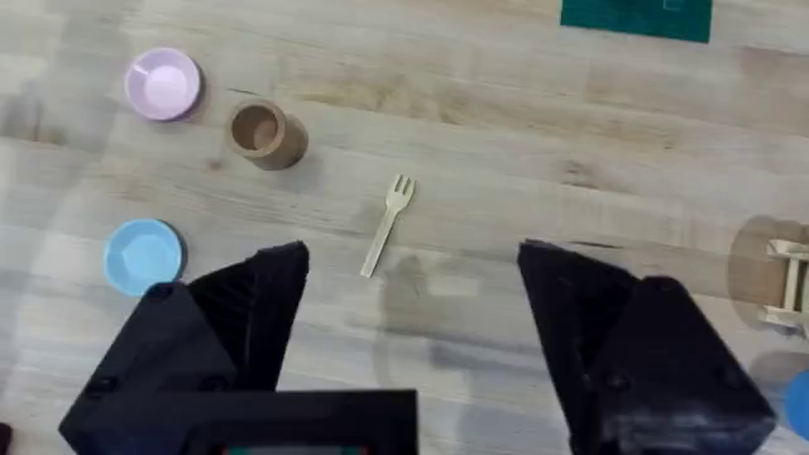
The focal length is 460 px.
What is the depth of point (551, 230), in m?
0.48
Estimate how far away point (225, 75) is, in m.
0.50
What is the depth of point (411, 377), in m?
0.47
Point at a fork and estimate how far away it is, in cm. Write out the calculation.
Pixel: (388, 224)
Edges: (360, 274), (409, 177)
Size in the image = sqrt((409 - 360)^2 + (274 - 177)^2) = 109 px
Real size ≈ 11.3 cm
Depth = focal length * real size / size in the image = 460 * 11.3 / 109 = 47.7 cm
